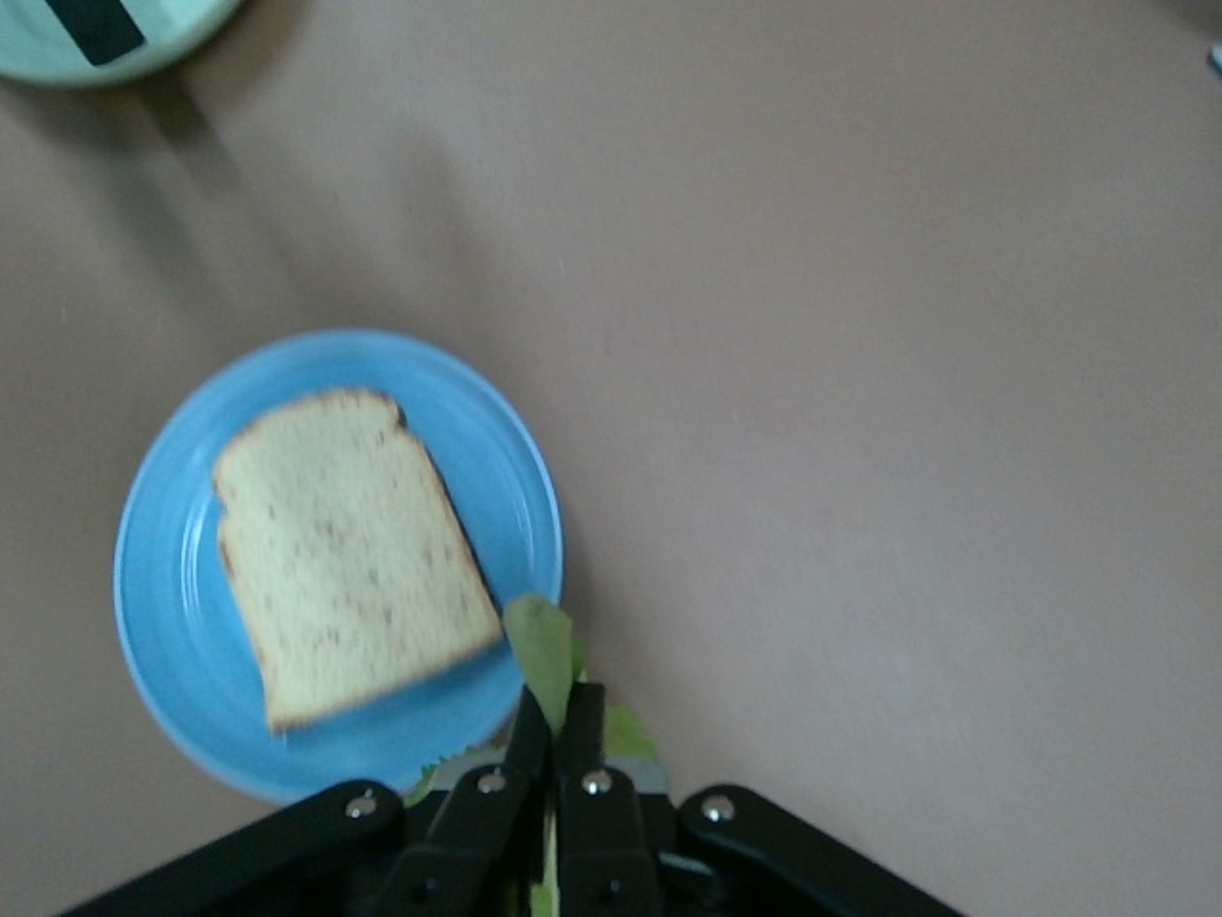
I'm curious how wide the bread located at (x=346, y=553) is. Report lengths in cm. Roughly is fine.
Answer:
Somewhere near 10 cm.
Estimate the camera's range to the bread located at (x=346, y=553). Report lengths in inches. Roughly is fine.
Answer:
Looks like 12 in.
